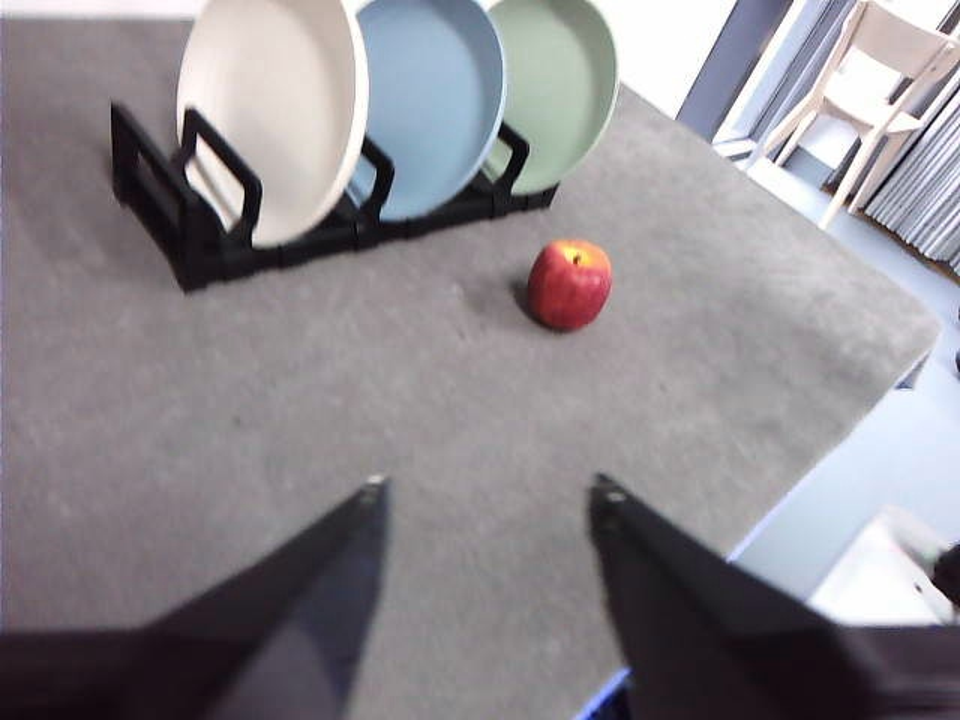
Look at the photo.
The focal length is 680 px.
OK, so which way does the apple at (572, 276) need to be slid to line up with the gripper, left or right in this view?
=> Left.
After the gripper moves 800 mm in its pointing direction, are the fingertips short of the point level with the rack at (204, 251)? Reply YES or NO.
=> NO.
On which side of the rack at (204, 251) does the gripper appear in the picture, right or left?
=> Right.
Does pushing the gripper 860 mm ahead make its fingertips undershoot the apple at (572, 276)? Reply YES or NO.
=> NO.
